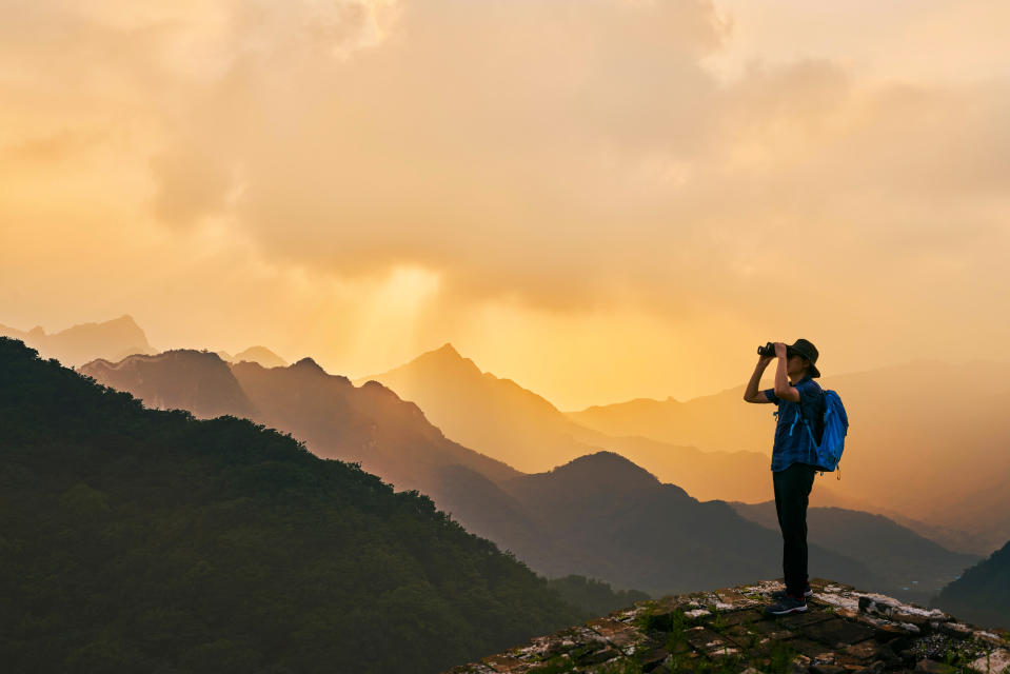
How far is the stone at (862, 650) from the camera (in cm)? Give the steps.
Edges: (844, 652), (876, 644)
Actual size ≈ 36.8 cm
Size in the image = √((876 - 844)² + (652 - 644)²) = 33 px
Focal length ≈ 600 px
Distance from the camera = focal length · actual size / size in the image = 600 · 36.8 / 33 = 669.1 cm
